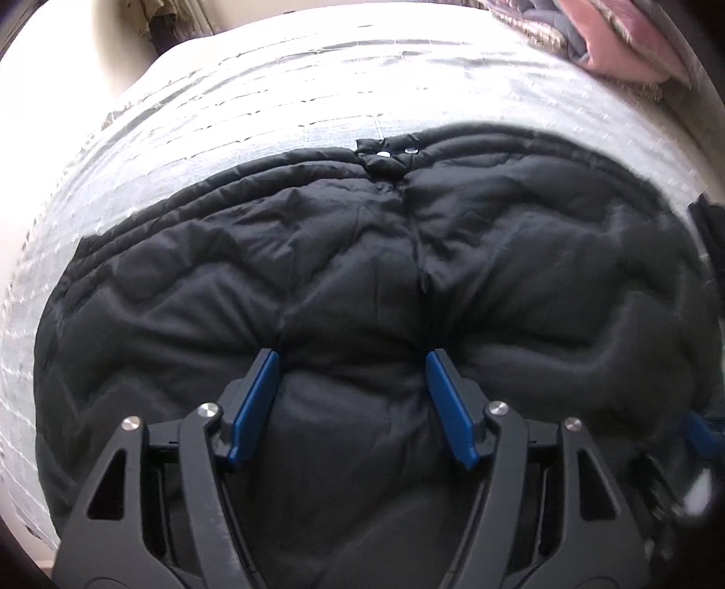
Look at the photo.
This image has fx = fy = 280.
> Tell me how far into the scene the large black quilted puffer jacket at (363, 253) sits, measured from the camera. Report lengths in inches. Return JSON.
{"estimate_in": 5.0}
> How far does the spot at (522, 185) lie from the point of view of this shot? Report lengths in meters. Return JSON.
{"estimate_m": 0.128}
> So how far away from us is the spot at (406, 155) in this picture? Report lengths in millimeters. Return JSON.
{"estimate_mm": 181}
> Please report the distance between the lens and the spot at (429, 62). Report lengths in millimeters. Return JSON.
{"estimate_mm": 329}
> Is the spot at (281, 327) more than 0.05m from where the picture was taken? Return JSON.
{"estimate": true}
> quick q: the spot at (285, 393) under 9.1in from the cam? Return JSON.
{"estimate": true}
